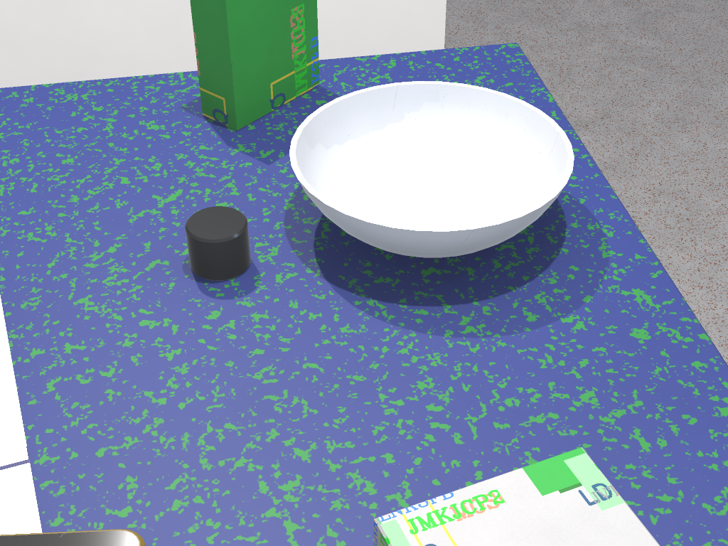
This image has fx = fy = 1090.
Operator: Which is nearer in depth, the surface at (548, 477) or the bowl near (431, 166)?
Robot: surface at (548, 477)
Operator: From the camera, how far is the surface at (220, 180), in centimetres? Round it. Digits only.
Robot: 61
Operator: The surface at (620, 90) — depth, in centimetres? Round it. Digits only.
Robot: 204
Operator: what is distance of the cylinder near (218, 243) to the camera
In centimetres, please. Round it. Digits only.
Robot: 52
Operator: Compute the norm of the vector from the bowl near (431, 166) to the cylinder near (218, 243). In centimetres, please. Round it. Digits only.
Robot: 14
Operator: What's the depth to the surface at (524, 112), in centimetres? Round it. Digits only.
Robot: 59
Operator: the depth at the surface at (394, 104), in centimetres? Round it. Digits only.
Robot: 61
